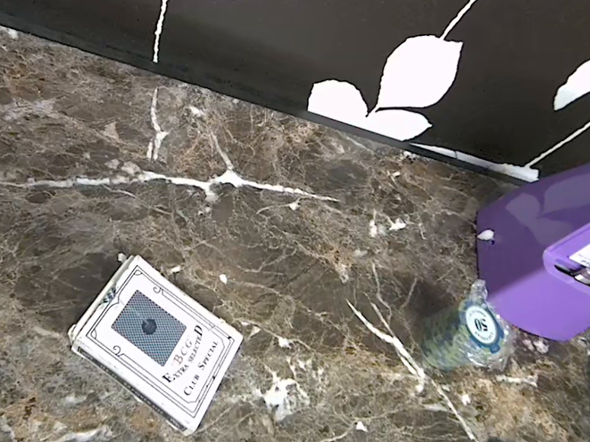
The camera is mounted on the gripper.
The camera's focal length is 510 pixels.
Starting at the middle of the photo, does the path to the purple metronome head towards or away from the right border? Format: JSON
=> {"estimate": "towards"}
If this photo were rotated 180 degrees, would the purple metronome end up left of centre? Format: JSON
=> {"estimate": "yes"}
